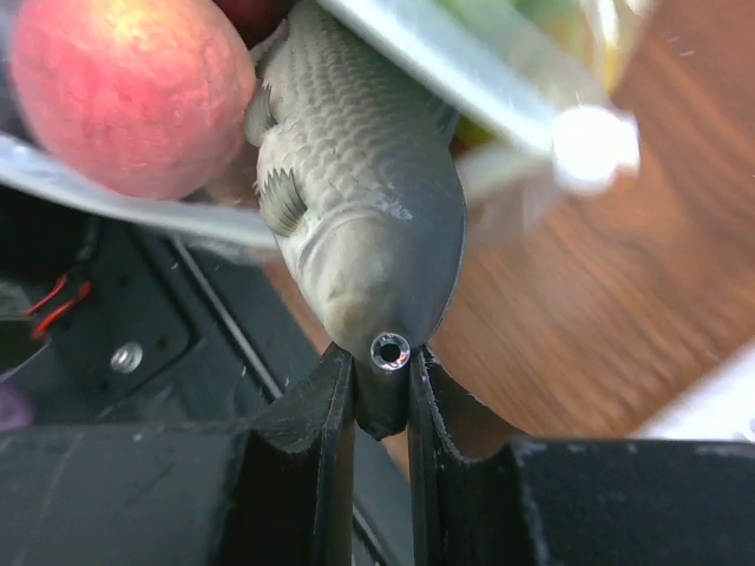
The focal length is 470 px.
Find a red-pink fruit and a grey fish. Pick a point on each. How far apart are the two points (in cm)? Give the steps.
Red-pink fruit: pixel (131, 96), depth ≈ 13.0 cm
Grey fish: pixel (353, 199), depth ≈ 12.4 cm
Offset across the image ≈ 7.1 cm
Depth offset = 13.0 − 12.4 = 0.6 cm
Total distance = √(offset across the image² + depth offset²) = √(7.1² + 0.6²) = 7.1 cm
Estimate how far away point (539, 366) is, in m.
0.226
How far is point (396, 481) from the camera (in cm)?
23.3
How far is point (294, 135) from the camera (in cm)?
13.6
